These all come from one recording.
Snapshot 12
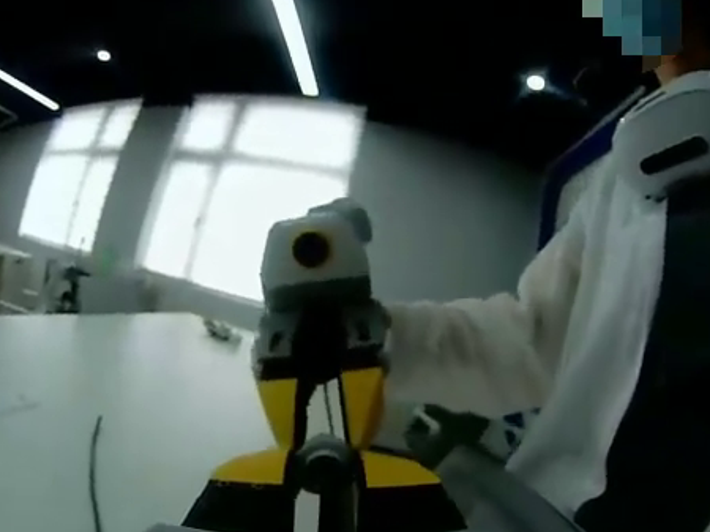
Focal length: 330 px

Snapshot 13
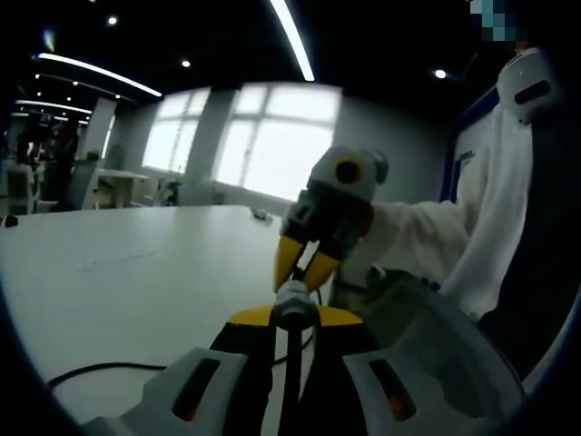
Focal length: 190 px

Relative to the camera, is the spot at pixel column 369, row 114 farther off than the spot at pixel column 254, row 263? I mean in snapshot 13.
yep

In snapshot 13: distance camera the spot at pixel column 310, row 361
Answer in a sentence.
The spot at pixel column 310, row 361 has a depth from the camera of 0.30 m.

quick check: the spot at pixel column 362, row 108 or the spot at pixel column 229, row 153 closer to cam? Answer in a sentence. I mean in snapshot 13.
Looking at the spot at pixel column 362, row 108 and the spot at pixel column 229, row 153, the camera sits closer to the spot at pixel column 362, row 108.

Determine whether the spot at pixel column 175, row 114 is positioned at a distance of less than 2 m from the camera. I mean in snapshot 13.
nope

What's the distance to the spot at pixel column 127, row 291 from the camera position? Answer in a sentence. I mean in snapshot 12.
The image puts the spot at pixel column 127, row 291 at a depth of 1.47 m.

